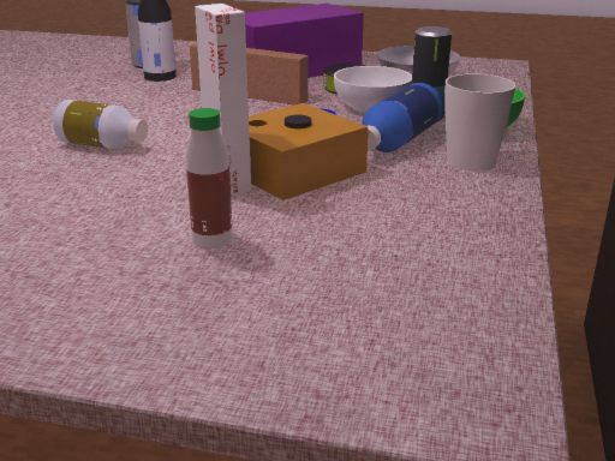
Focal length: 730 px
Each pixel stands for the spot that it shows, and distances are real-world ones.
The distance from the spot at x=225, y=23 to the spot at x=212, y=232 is 0.224 meters.
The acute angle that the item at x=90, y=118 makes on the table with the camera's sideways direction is 20°.
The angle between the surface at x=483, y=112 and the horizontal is 85°.
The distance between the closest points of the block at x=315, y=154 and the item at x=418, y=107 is 0.013 meters.
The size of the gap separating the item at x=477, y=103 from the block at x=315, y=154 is 0.105 meters.
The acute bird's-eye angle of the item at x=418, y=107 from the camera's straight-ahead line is 32°.
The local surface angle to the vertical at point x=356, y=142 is 0°.
